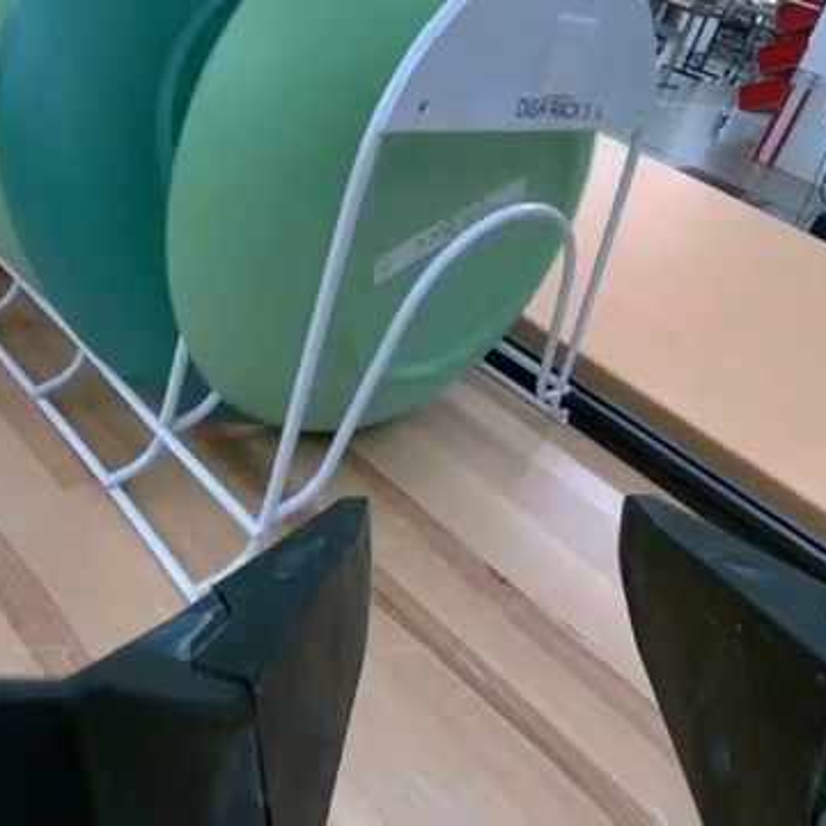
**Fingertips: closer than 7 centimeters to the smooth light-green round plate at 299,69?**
no

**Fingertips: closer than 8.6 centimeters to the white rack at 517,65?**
no

